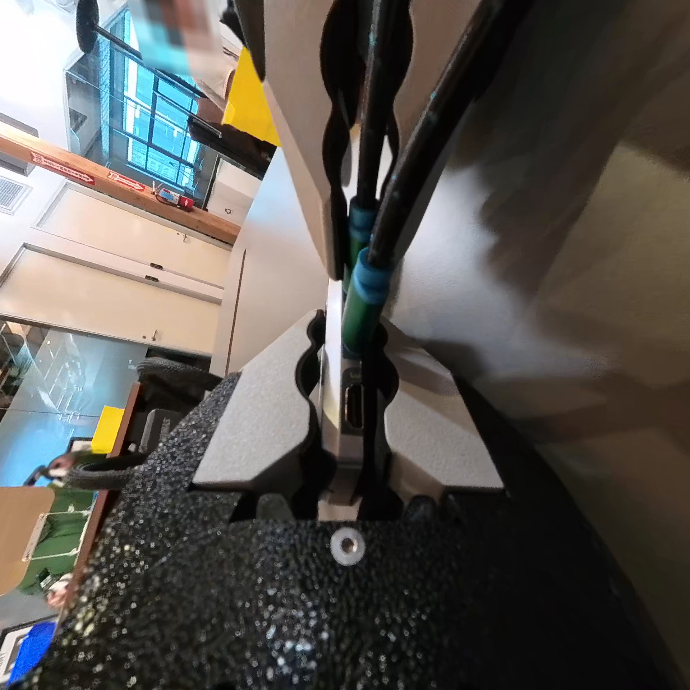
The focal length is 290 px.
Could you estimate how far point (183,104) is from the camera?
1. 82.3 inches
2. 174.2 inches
2

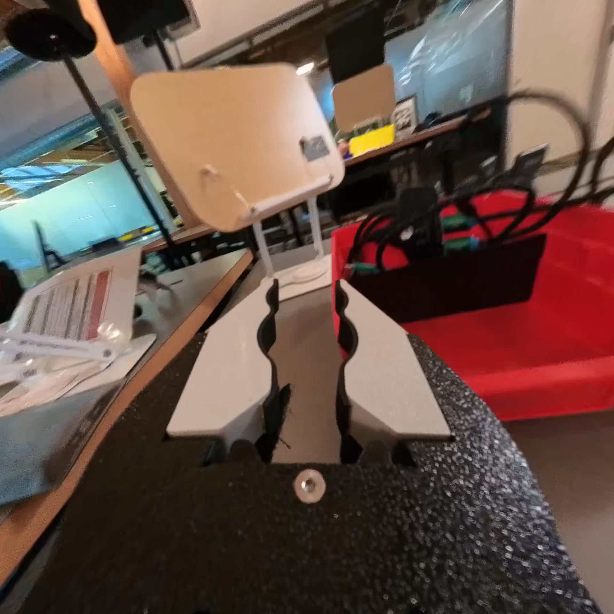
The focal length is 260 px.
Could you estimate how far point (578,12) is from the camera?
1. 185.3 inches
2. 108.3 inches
2

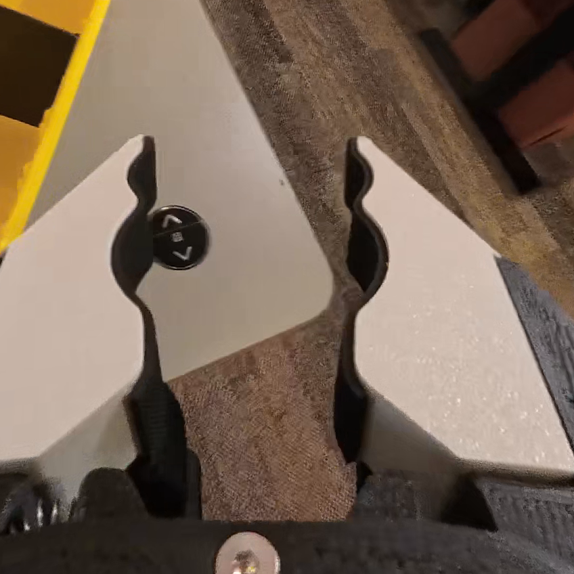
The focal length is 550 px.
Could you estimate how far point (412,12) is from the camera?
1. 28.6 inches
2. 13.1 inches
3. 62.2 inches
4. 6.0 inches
3

